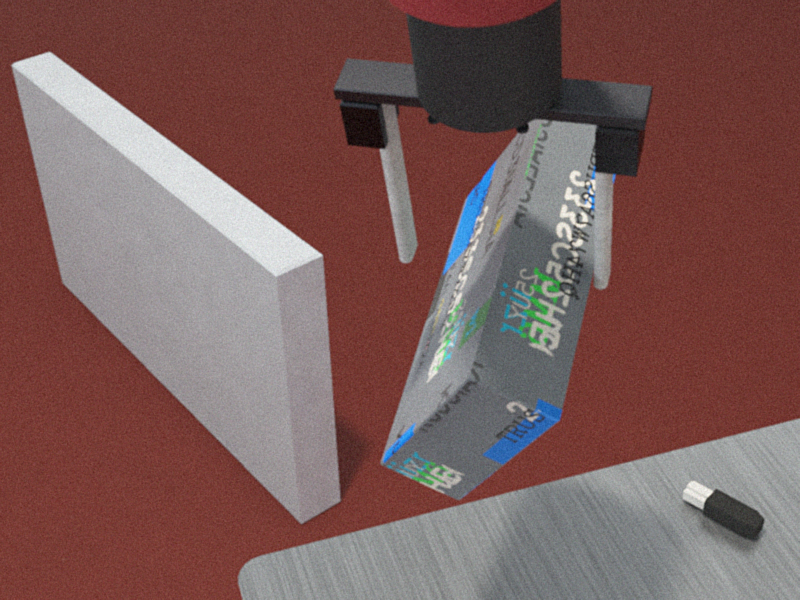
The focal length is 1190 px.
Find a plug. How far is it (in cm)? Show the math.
Position in the image: (725, 510)
Endpoints: (686, 488), (760, 529)
Size in pixels = sqrt((760 - 686)**2 + (529 - 488)**2) = 85 px
Physical size ~ 5.1 cm
Depth = focal length * physical size / size in pixels = 1190 * 5.1 / 85 = 71.4 cm
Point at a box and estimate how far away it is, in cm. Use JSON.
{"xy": [502, 314], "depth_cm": 48.8}
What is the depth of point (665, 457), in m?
0.782
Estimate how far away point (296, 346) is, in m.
1.503
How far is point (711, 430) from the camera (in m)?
1.821
